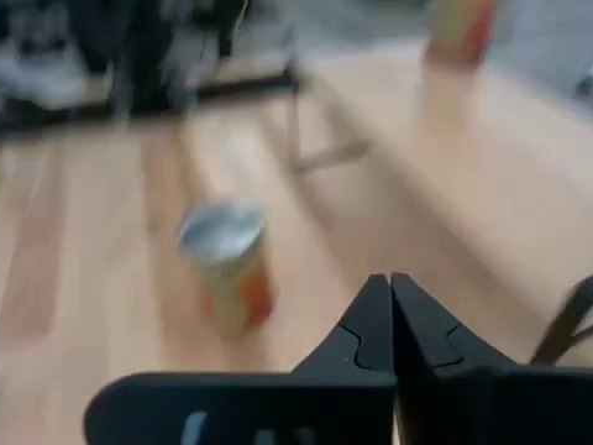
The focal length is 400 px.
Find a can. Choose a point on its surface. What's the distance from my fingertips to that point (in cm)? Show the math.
Where the fingertips would meet: pixel (381, 291), depth ≈ 10.9 cm
Can: pixel (221, 230), depth ≈ 31.6 cm
Forward = object depth - fingertip depth = 31.6 - 10.9 = 20.7 cm
Right of the fingertips ≈ -10.6 cm
Down from the fingertips ≈ -1.3 cm
Total distance = √(forward² + right² + down²) = √(20.7² + (-10.6)² + (-1.3)²) = 23.3 cm
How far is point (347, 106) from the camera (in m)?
0.371
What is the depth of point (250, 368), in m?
0.332
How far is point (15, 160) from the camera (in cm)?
56.4
